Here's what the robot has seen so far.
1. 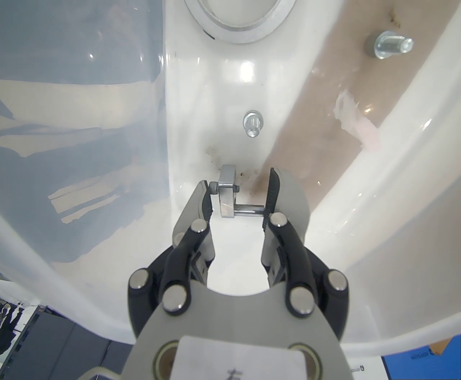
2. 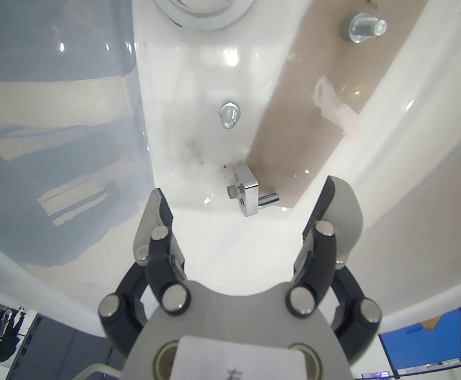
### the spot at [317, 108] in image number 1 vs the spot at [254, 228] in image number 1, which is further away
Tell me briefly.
Probably the spot at [254, 228] in image number 1.

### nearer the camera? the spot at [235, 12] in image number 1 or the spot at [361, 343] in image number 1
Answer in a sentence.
That would be the spot at [235, 12] in image number 1.

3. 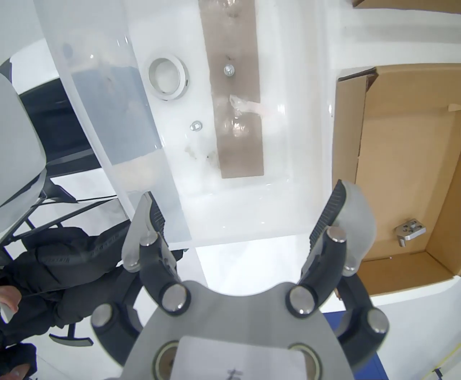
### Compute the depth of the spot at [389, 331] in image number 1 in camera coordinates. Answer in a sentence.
I'd estimate 0.111 m.

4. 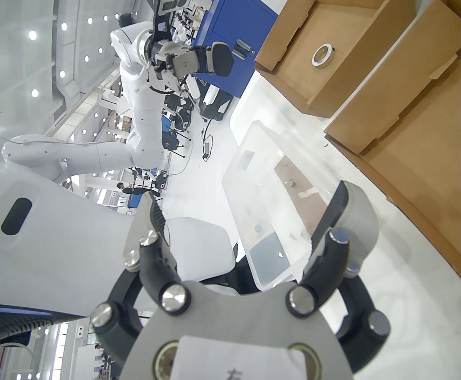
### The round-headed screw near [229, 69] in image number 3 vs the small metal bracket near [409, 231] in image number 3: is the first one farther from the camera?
No

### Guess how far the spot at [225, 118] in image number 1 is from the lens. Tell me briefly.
About 0.110 m from the camera.

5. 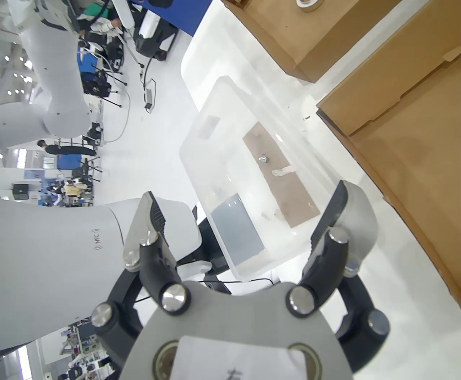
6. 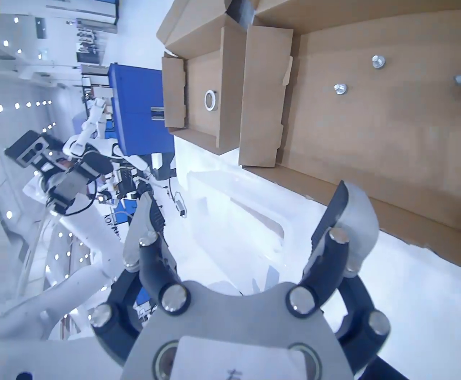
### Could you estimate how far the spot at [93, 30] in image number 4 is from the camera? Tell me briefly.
4.222 m, roughly.

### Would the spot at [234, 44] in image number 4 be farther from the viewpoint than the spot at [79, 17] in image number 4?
No

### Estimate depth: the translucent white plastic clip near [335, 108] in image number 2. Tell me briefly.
0.109 m from the camera.

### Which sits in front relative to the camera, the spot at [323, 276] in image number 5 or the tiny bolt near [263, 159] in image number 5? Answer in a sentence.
The spot at [323, 276] in image number 5 is nearer the lens.

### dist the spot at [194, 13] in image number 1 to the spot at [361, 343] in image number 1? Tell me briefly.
Best guess: 0.223 m.

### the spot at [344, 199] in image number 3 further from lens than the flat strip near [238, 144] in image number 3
No

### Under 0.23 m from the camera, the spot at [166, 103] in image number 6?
No

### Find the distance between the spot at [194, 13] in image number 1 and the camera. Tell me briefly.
Estimated at 0.071 m.

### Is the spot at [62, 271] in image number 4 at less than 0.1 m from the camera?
No

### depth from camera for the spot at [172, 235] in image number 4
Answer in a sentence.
The spot at [172, 235] in image number 4 sits about 0.426 m away.

